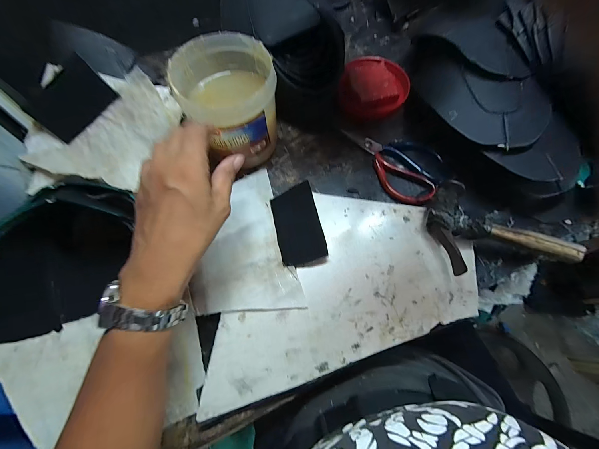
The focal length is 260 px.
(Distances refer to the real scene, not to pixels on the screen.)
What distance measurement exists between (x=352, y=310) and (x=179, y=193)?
0.738 feet

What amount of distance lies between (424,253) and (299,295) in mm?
167

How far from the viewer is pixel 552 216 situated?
14.17 inches

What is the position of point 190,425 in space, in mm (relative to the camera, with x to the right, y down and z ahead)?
(-119, 219, 280)

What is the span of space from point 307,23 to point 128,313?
43.1cm

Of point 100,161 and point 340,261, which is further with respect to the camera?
point 100,161

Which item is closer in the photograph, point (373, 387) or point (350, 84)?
point (373, 387)

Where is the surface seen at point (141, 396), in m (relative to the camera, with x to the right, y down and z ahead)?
(-0.117, 0.128, 0.190)

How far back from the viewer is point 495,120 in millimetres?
327

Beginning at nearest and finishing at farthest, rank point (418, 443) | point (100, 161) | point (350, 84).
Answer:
point (418, 443) → point (100, 161) → point (350, 84)

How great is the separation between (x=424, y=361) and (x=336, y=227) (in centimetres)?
22.4

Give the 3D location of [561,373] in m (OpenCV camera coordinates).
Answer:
(0.966, 0.551, 0.946)

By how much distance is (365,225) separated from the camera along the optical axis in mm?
340

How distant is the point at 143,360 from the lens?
185 millimetres

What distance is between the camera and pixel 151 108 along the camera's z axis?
0.38 metres

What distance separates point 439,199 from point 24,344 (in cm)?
48.6

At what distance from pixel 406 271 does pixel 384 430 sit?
170 mm

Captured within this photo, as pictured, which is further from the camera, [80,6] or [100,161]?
[80,6]

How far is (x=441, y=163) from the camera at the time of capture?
0.39 metres

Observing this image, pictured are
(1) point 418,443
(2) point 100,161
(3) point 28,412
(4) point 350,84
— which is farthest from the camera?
(4) point 350,84

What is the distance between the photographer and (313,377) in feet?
0.91

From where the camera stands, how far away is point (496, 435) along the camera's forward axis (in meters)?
0.17

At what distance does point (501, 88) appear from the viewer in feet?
1.09
